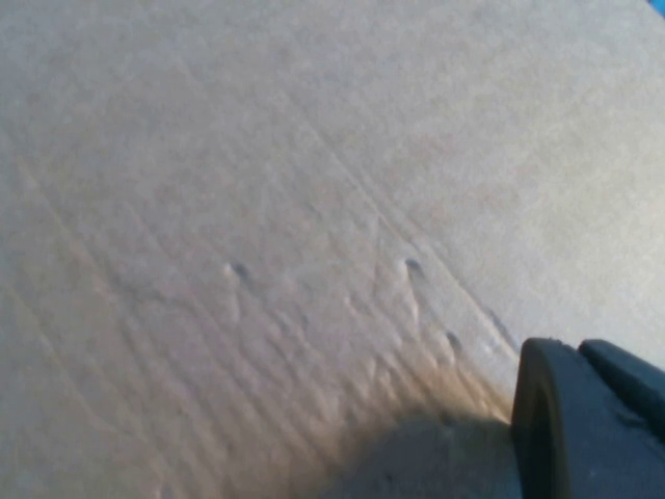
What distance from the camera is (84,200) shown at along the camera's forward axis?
0.385 feet

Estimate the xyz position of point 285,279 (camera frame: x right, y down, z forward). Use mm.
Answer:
(-10, 5, 124)

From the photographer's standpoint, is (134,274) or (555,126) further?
(555,126)

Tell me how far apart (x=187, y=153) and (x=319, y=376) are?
0.054m

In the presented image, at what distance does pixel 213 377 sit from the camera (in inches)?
4.25

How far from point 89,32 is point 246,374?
3.35 inches

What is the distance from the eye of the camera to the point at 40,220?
0.112 meters

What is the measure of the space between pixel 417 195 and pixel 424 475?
0.067 meters

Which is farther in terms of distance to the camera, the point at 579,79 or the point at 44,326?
the point at 579,79

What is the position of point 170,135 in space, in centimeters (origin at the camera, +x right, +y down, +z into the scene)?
(-3.4, -2.5, 13.3)

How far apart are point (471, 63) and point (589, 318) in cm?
8.7

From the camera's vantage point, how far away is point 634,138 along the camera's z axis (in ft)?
0.680

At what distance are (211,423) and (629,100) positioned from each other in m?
0.187

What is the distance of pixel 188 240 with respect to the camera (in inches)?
4.75

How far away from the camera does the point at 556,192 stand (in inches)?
6.93

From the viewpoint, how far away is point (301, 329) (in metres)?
0.120

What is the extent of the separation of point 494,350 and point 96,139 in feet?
0.304

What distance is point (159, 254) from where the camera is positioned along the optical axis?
0.117 meters

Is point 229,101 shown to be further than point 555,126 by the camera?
No

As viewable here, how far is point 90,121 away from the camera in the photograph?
12.8cm

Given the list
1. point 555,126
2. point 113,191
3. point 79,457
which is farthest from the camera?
point 555,126

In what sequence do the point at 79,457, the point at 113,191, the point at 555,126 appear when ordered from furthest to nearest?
the point at 555,126, the point at 113,191, the point at 79,457

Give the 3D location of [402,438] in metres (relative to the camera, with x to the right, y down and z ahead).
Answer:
(0.012, 0.034, 0.116)
